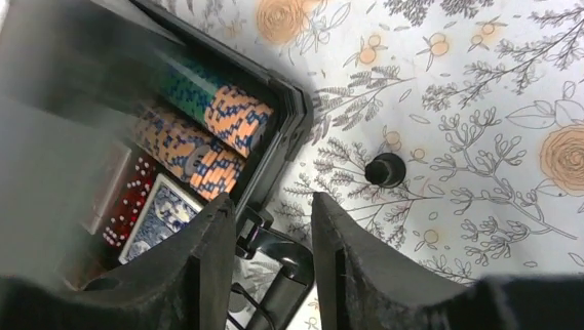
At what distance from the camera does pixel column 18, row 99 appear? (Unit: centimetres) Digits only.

31.1

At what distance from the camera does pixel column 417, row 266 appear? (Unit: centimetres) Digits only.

8.7

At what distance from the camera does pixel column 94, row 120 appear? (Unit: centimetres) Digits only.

28.4

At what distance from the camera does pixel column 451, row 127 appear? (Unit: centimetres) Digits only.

28.9

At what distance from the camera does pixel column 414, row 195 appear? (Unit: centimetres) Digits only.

30.0

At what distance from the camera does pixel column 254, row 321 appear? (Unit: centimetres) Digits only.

32.4

